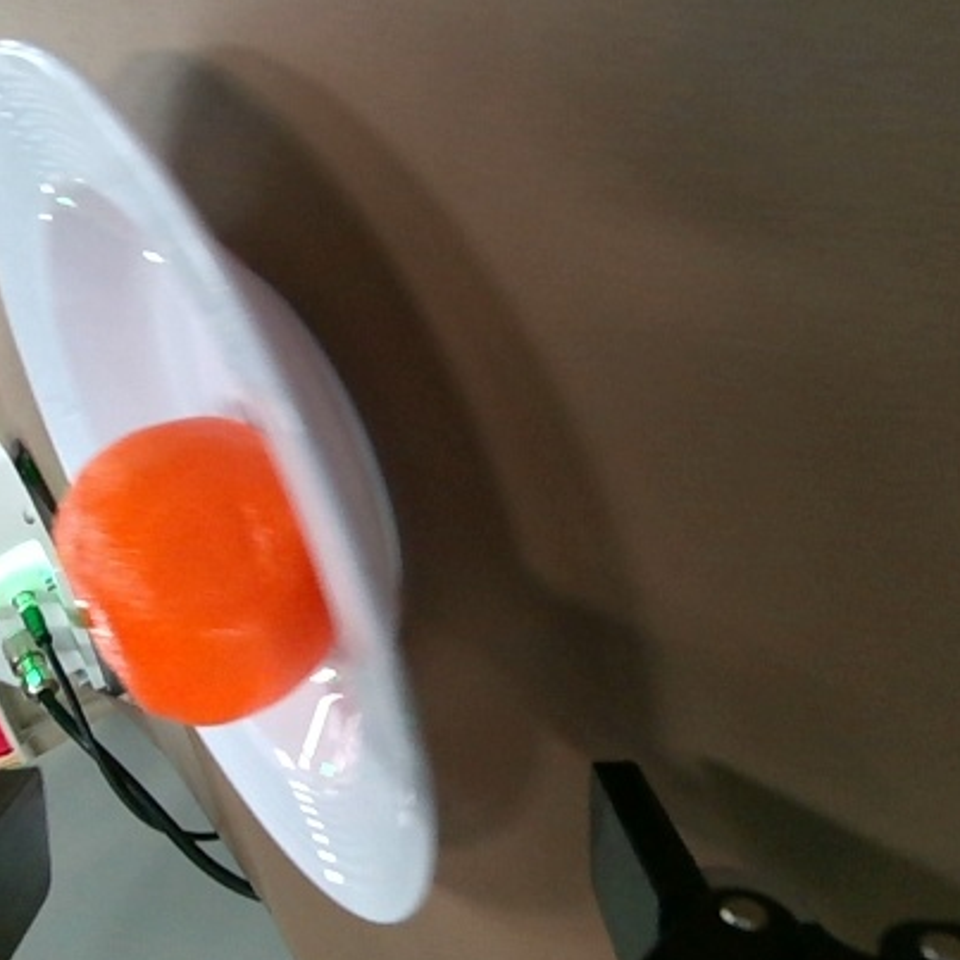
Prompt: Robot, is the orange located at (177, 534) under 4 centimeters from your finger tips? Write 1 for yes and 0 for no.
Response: 0

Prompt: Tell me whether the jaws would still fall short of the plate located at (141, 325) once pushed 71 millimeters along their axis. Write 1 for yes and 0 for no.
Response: 1

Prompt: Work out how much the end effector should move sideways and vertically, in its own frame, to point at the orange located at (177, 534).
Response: left by 3.3 centimeters / up by 3.5 centimeters

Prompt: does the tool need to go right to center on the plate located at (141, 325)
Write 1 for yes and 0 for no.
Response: 0

